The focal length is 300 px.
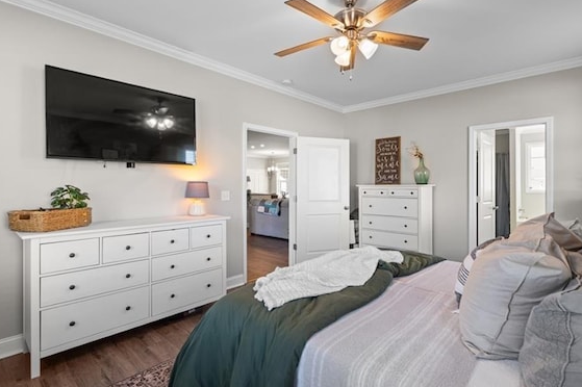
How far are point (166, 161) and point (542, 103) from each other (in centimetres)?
419

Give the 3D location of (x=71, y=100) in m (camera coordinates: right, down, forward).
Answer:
(-1.73, -0.74, 2.37)

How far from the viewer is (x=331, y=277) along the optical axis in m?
1.75

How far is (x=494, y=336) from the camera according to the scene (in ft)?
3.25

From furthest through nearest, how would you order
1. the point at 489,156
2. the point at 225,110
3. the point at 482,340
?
the point at 489,156 → the point at 225,110 → the point at 482,340

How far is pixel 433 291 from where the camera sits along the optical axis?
1645 mm

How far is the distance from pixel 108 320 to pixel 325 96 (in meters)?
3.81

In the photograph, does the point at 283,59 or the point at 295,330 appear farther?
the point at 283,59

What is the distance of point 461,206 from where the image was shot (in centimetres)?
388

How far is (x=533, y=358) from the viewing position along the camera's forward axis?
0.82 metres

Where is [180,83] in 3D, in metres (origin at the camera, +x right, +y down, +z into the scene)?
(-1.15, -1.15, 3.09)

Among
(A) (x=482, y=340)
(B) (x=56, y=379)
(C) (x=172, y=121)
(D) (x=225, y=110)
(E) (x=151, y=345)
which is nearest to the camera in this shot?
(A) (x=482, y=340)

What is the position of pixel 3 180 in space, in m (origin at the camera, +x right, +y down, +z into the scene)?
(-2.03, -0.10, 2.16)

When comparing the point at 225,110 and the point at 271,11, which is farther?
the point at 225,110

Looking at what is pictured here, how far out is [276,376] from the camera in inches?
44.3

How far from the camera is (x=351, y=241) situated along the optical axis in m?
4.64

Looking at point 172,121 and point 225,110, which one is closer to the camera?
point 172,121

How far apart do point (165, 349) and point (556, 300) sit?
7.98 feet

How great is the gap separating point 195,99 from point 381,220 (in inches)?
114

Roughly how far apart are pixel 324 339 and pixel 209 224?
1932 millimetres

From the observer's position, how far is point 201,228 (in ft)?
9.11

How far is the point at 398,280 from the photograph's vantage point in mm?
1854

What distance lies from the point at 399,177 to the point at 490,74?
175 centimetres
